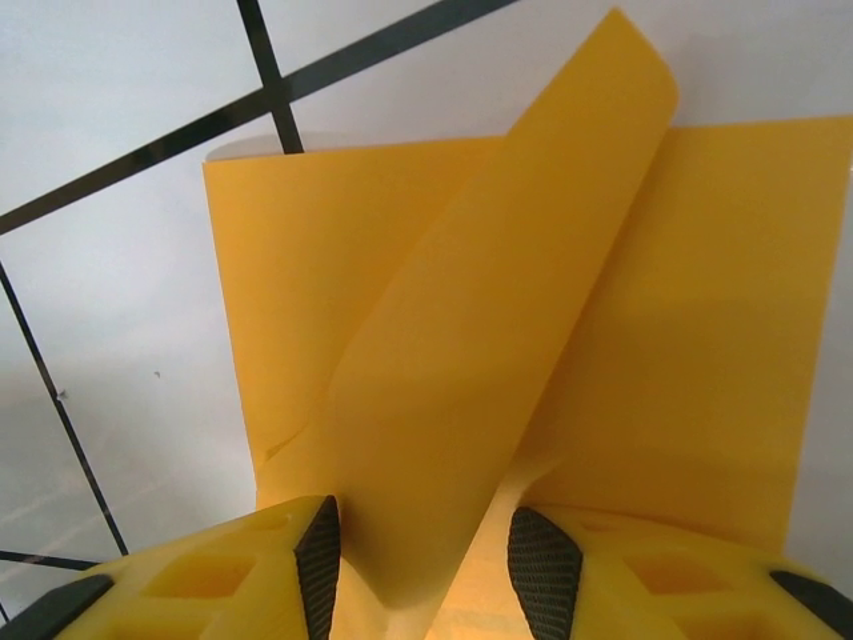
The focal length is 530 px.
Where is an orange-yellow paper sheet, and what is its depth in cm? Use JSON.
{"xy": [407, 286], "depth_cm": 7.4}
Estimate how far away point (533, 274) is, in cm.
6.7
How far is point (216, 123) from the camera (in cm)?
8.6
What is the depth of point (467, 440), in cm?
7.6
